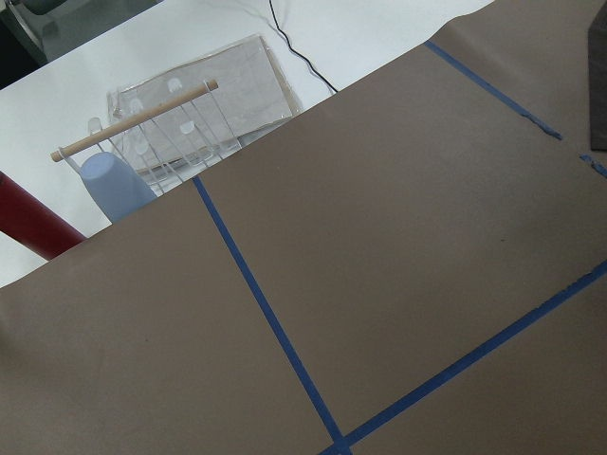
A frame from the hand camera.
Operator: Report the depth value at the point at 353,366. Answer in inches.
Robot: 17.8 inches
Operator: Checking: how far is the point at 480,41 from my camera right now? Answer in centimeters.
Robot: 64.2 centimeters
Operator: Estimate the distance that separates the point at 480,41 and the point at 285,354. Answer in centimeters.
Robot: 52.2 centimeters
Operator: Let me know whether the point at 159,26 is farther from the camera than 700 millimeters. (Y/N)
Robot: Y
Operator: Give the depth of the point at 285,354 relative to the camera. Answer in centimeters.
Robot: 47.2 centimeters
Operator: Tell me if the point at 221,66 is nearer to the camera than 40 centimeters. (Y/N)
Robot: N
